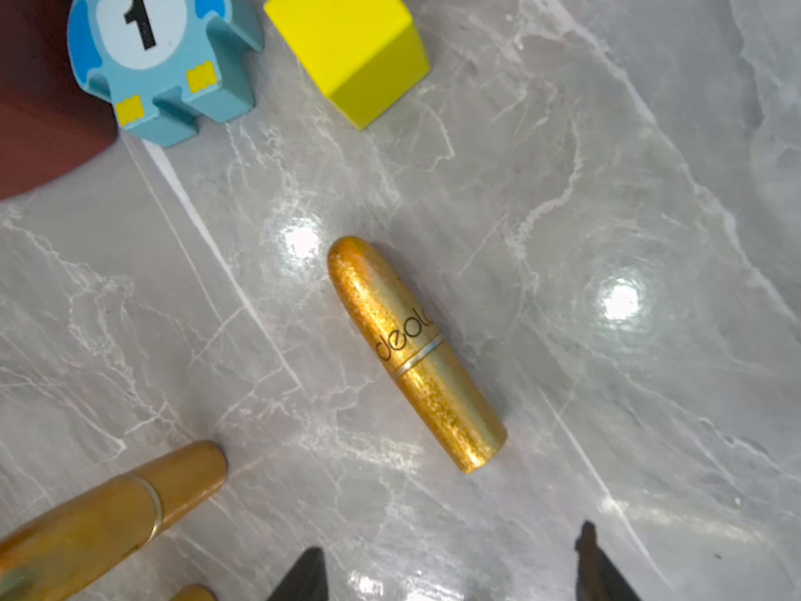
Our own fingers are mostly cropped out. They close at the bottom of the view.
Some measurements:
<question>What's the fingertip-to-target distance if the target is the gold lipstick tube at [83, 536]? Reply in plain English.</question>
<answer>The straight-line distance between the gripper tips and the gold lipstick tube at [83, 536] is 0.09 m.</answer>
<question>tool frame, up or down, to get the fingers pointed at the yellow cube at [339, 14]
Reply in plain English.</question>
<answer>For pointing at the yellow cube at [339, 14], the required vertical shift in the gripper's own frame is up.</answer>
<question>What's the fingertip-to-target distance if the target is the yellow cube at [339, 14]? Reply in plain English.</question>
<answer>The straight-line distance between the gripper tips and the yellow cube at [339, 14] is 0.13 m.</answer>
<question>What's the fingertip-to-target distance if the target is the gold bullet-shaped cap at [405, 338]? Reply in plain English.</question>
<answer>The straight-line distance between the gripper tips and the gold bullet-shaped cap at [405, 338] is 0.06 m.</answer>
